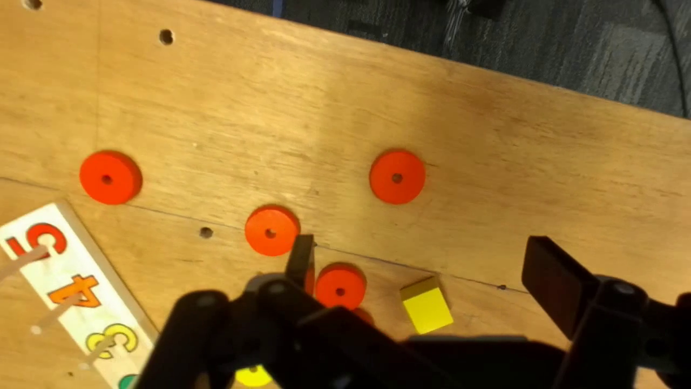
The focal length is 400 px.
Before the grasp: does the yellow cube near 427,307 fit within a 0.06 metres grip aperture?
Yes

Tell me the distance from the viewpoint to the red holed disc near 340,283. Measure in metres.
About 0.284 metres from the camera.

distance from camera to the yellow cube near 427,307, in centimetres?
It's roughly 28.2 centimetres from the lens.

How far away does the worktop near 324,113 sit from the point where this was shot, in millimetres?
The camera is 255 millimetres from the worktop near 324,113.

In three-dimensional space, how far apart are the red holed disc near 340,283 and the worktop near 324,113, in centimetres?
Roughly 12.0 centimetres.

